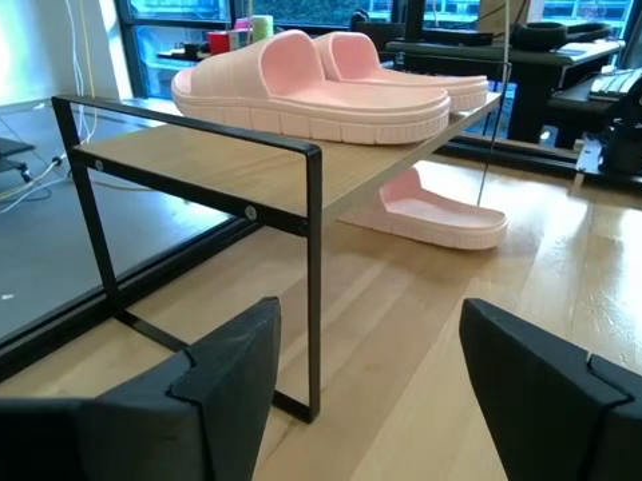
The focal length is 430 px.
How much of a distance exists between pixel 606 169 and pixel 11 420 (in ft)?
2.47

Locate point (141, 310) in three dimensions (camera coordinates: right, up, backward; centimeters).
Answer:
(-15.2, -6.0, -37.0)

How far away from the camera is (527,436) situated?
76mm

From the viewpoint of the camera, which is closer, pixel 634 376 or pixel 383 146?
pixel 634 376

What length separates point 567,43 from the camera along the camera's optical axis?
922 mm

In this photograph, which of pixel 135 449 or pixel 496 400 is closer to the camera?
pixel 135 449

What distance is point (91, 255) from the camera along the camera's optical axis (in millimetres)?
2071

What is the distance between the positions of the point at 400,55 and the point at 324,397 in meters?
0.97

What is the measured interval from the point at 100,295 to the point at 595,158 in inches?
27.72

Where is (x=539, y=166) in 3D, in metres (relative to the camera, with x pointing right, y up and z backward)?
(0.344, 0.117, -0.668)

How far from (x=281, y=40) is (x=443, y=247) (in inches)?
10.40

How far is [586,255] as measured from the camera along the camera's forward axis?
0.45m

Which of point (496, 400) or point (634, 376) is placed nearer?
point (634, 376)

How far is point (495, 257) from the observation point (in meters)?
0.45

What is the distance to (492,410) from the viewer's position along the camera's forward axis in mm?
88

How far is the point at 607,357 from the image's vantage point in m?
0.32

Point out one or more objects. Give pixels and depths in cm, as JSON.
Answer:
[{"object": "shelf", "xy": [210, 167], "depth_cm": 25.3}]

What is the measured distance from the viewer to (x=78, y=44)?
3.91 meters
